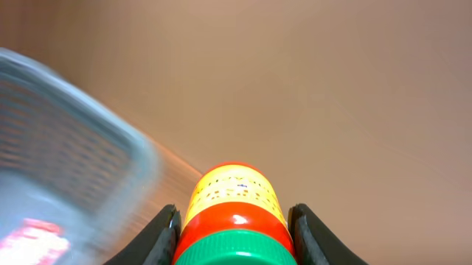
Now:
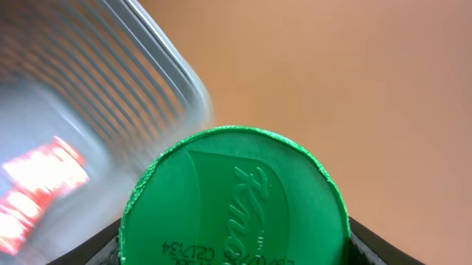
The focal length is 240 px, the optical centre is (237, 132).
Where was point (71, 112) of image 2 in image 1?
[37, 188]
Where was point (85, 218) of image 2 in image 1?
out of view
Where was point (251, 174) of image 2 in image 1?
moved
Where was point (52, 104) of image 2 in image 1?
[17, 187]
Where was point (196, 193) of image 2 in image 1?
out of view
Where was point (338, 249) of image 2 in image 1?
on the gripper
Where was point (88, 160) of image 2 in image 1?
[65, 227]
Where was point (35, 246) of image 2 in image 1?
out of view
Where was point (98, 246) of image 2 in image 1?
on the gripper
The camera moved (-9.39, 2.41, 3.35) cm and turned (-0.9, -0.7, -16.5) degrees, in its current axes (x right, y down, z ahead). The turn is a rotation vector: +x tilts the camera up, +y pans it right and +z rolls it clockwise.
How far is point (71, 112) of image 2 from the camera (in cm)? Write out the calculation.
Same point in image 1: (37, 188)
Lens distortion: small
With the camera's turn undone = (37, 188) rotated by (0.9, 0.7, 16.5) degrees = (35, 126)
Disparity in x = 35 − 71 = -36 px
Pixels from centre = 35 − 237 = -202 px
Depth = (focal length × move right − pixels from centre × move ahead) ÷ disparity = (240 × (-9.39) − (-202) × 3.35) ÷ (-36) = (-2253.6 − (-676.7)) ÷ (-36) = -1576.9 ÷ (-36) = 43.8 cm
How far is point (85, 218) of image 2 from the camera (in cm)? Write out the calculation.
Same point in image 1: out of view, so can't triangulate
Depth ≈ 38.1 cm
